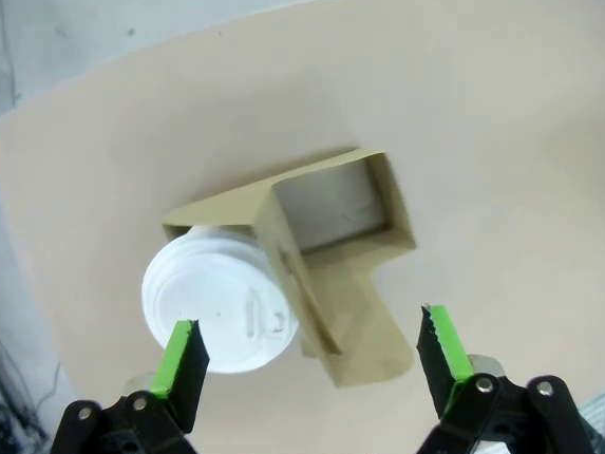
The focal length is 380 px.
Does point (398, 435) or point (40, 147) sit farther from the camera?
Farther: point (398, 435)
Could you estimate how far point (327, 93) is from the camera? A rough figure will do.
Depth: 36 cm.
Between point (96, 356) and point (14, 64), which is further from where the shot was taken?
Point (14, 64).
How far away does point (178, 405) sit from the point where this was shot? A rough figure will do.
About 10 cm.
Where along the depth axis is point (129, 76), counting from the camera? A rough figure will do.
35 cm from the camera.
